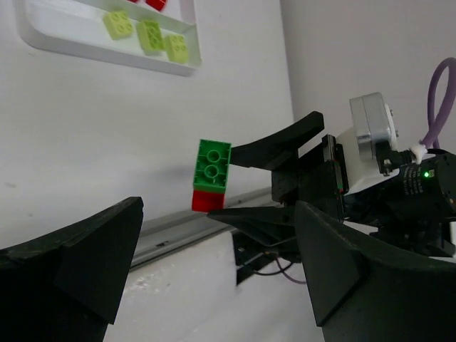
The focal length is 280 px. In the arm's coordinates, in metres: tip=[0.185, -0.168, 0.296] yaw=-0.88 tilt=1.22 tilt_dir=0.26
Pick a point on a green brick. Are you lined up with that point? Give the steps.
Green brick: at (214, 153)
Where the gripper would land, going straight down: (46, 207)
Error right in the image ≈ 0.086 m
Error up in the image ≈ 0.052 m
Image right, in the arm's axes = (cos(yaw), sin(yaw)) = (cos(-0.88), sin(-0.88)) = (0.637, -0.771)
Image up, in the arm's axes = (-sin(yaw), cos(yaw)) = (0.771, 0.637)
Move = error right · image right + error up · image up = 0.086 · (0.637, -0.771) + 0.052 · (0.771, 0.637) = (0.095, -0.033) m
Goal = tip + move = (0.185, -0.168) + (0.095, -0.033) = (0.280, -0.201) m
Length of the move = √(0.095² + (-0.033)²) = 0.101 m
Lined up (within 0.02 m)? 0.101 ≥ 0.02, so no
